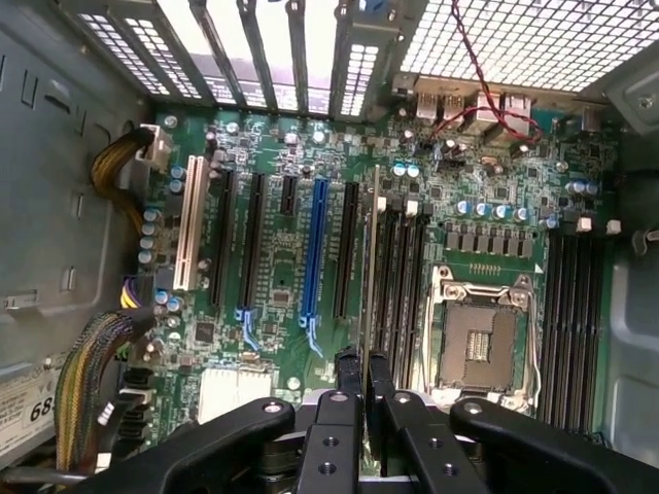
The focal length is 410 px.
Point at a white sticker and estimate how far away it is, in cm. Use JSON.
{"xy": [31, 413], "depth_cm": 19.0}
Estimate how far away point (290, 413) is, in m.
0.101
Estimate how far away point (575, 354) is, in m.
0.269
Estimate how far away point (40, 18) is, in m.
0.168
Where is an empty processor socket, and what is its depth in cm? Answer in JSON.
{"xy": [479, 341], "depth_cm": 27.1}
